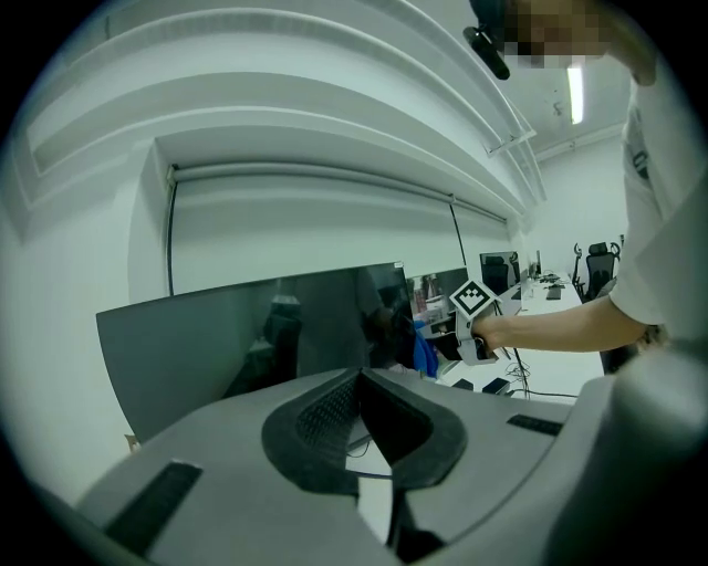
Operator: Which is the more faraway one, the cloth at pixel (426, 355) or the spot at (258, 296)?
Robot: the cloth at pixel (426, 355)
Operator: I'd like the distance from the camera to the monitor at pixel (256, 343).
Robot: 23 centimeters
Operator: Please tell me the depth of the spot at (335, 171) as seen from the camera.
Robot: 72 centimeters
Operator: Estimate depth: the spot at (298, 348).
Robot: 26 centimeters
